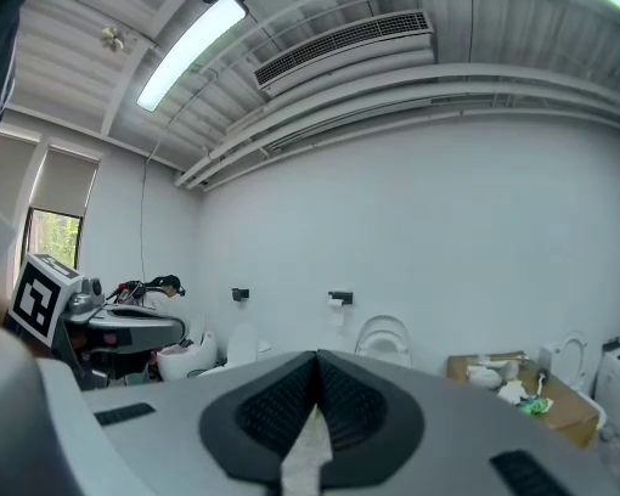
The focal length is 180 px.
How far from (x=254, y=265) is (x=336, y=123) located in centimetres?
156.8

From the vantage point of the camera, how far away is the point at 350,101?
1160mm

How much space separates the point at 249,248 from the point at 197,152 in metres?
1.50

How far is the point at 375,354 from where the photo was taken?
3.251 ft

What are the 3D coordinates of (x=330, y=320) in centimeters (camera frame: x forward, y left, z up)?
(137.5, -15.8, -57.4)

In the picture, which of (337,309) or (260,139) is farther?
(260,139)

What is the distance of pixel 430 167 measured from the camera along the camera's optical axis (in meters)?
1.16

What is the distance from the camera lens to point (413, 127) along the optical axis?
4.103 ft

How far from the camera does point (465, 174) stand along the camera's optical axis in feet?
3.38

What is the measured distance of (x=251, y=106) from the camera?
1518 mm

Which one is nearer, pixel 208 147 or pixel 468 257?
pixel 468 257

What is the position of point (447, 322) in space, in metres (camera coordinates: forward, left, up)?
(0.966, -0.909, -0.484)

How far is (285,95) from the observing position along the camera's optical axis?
120.5 cm

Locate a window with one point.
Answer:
(52, 242)

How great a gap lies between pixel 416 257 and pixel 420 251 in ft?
0.16

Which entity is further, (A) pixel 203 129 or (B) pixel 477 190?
(A) pixel 203 129

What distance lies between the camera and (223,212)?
88.60 inches

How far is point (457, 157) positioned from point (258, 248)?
193.2 centimetres
